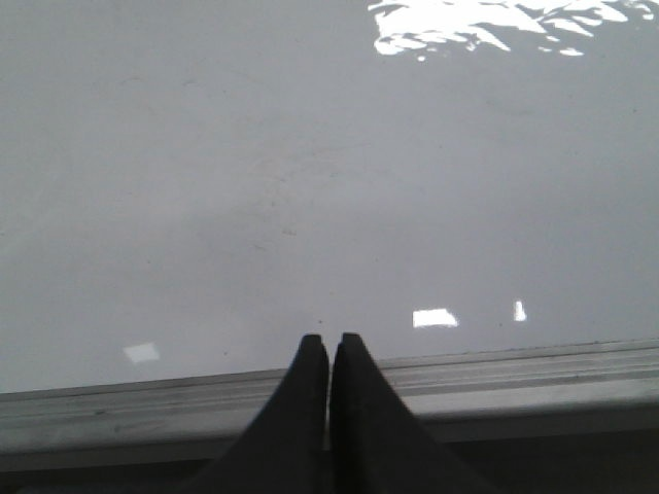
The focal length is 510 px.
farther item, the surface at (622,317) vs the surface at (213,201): The surface at (213,201).
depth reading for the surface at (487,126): 21.4 centimetres.
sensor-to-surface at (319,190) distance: 22.1 centimetres.
